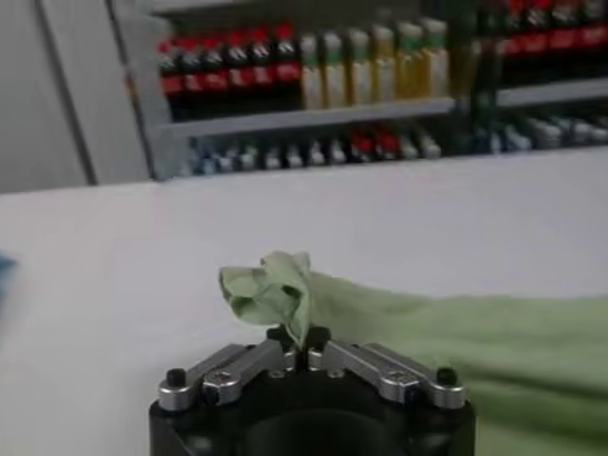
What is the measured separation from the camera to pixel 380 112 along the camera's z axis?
4.024 feet

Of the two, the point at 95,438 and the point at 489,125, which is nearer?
the point at 95,438

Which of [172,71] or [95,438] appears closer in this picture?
[95,438]

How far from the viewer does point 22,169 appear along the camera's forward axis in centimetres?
194.7

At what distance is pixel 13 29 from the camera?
65.00 inches

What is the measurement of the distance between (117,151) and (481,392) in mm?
2022

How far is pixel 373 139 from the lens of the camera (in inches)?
53.08

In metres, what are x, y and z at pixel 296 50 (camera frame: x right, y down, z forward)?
(-0.024, -0.513, 1.190)

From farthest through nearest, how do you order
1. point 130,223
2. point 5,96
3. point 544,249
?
point 5,96
point 130,223
point 544,249

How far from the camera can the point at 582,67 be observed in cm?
120.9

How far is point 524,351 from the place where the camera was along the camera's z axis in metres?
0.273

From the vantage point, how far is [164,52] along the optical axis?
1.197m

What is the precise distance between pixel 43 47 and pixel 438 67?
162.5 centimetres

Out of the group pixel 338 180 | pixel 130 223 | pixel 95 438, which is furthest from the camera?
pixel 338 180

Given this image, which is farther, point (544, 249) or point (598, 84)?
point (598, 84)

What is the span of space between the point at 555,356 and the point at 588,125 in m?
1.356

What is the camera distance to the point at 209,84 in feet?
3.976

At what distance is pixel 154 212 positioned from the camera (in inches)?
20.29

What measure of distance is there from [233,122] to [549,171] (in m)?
0.916

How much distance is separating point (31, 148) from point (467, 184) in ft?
6.857

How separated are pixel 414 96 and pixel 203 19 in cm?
77.7

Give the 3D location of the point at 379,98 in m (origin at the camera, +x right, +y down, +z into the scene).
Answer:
(0.221, -0.383, 1.238)

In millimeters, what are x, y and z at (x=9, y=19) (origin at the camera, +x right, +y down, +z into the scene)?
(-1246, -882, 1633)
